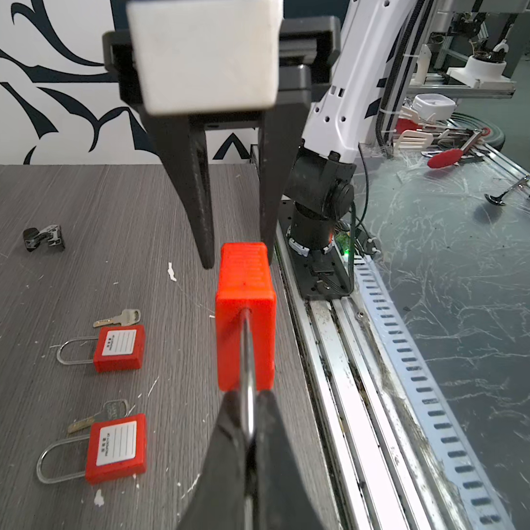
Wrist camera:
After a left-right mirror of this image, would the padlock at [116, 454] sit in the left or right half?
=> Right
Scanning this image left to right, as in English, would you reach the key at [116, 409] before or after the centre?
=> Before
